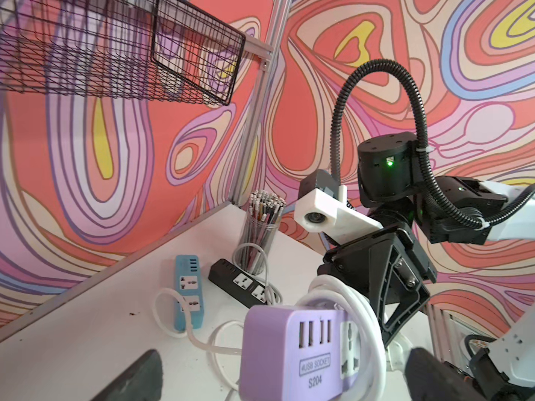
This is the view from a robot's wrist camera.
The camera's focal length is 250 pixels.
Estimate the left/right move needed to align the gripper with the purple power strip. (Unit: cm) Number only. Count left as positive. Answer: -0.9
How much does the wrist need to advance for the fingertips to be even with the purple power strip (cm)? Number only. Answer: 3.3
